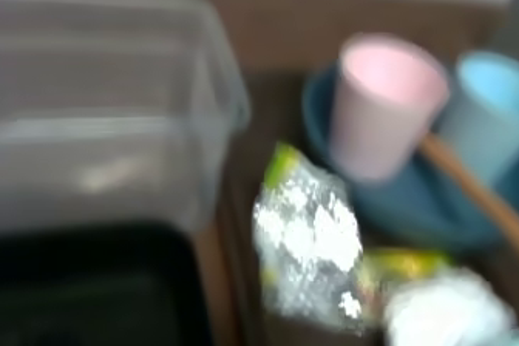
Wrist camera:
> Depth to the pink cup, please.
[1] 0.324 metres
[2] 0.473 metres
1
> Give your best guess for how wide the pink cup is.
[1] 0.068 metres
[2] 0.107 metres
1
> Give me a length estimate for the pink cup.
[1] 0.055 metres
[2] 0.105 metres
2
